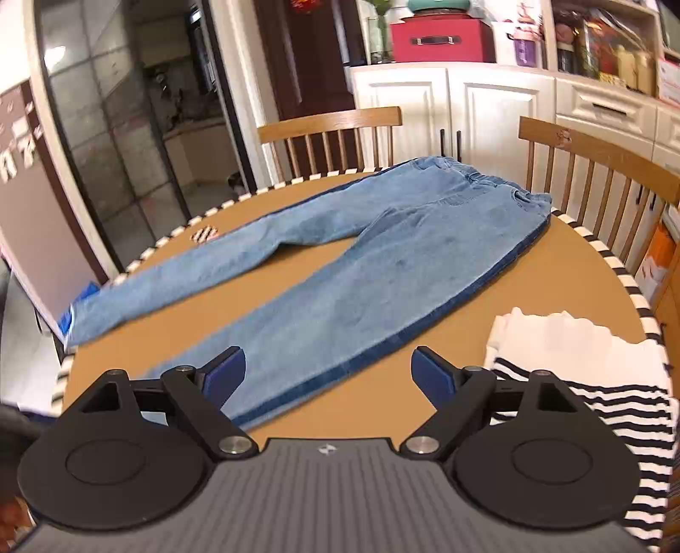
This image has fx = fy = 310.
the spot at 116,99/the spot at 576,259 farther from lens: the spot at 116,99
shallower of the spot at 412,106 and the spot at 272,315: the spot at 272,315
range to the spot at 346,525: 37 millimetres
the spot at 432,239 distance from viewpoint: 439 millimetres
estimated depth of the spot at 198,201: 2926 millimetres
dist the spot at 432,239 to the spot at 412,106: 1016 millimetres
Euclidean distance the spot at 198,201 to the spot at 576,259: 3147 millimetres
